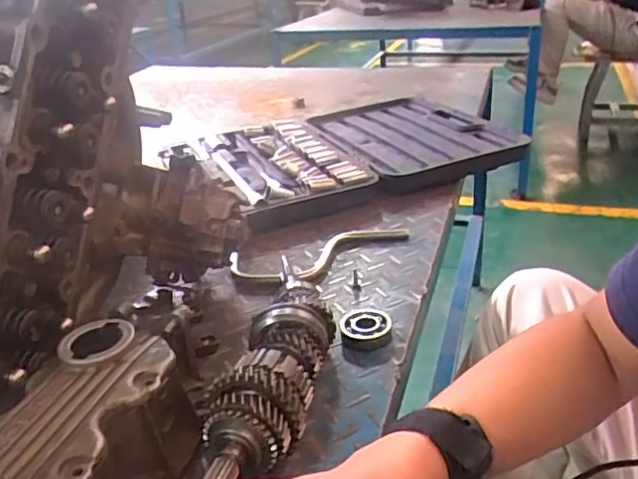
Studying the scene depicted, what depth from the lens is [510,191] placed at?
2.736 m

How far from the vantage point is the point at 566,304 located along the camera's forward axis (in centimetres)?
66.0

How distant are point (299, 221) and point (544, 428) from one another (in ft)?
1.676

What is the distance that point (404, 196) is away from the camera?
36.50 inches

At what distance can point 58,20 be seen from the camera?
45.3 cm

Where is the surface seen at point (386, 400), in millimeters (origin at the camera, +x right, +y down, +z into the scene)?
(58, 140, 517)

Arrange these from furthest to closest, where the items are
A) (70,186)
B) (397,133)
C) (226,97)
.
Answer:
(226,97) > (397,133) > (70,186)

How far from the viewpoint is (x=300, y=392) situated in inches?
18.17

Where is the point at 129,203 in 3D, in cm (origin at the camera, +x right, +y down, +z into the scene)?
(-22.2, -4.2, 69.9)

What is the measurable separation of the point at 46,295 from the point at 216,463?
0.216 metres

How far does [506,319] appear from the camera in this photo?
698mm

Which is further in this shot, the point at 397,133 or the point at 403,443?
the point at 397,133

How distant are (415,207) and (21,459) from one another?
2.153ft

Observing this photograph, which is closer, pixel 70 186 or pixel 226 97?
pixel 70 186

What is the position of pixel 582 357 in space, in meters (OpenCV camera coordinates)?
(0.199, 0.089, 0.450)

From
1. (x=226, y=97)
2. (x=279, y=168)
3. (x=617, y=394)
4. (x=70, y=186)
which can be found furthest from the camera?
(x=226, y=97)

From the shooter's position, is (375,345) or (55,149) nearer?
(55,149)

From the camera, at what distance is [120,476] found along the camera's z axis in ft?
1.395

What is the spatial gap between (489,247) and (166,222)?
1.821m

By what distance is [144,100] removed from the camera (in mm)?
1586

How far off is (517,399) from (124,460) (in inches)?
11.25

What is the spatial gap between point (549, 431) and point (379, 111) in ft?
3.036

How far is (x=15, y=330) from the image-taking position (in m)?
0.461
